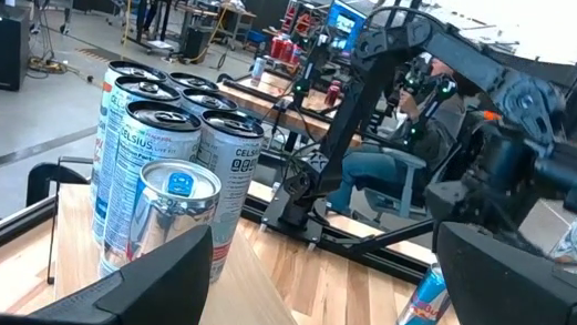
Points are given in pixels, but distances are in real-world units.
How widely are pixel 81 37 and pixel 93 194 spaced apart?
235.62 inches

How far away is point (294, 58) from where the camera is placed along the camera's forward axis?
2221 mm

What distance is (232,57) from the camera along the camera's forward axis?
17.886 feet

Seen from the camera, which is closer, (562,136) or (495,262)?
(495,262)

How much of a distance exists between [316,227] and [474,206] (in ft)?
1.191

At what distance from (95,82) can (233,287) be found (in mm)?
4338

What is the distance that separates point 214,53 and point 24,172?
12.919 ft

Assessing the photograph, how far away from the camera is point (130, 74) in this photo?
0.335m

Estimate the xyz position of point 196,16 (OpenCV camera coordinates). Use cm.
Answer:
(-132.9, -210.9, 529.2)

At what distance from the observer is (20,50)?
10.138 ft

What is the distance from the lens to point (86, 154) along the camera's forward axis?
8.433 ft

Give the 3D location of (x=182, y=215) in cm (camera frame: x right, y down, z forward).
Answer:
(-6.6, 3.3, 22.2)

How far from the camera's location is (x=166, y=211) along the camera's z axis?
219 mm

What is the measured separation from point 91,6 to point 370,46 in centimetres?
683.8

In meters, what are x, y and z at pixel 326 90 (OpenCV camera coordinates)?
(0.218, -0.413, 2.096)

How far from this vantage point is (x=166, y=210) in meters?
0.219

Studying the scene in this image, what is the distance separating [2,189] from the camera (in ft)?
6.339

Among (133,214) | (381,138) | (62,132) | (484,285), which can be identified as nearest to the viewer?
(484,285)

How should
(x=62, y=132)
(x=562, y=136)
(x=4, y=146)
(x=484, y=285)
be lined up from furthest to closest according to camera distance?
(x=62, y=132) → (x=4, y=146) → (x=562, y=136) → (x=484, y=285)

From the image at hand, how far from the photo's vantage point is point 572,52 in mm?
4419

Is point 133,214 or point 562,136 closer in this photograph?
point 133,214

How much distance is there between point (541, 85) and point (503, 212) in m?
0.164

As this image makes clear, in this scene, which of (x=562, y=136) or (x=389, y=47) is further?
(x=389, y=47)
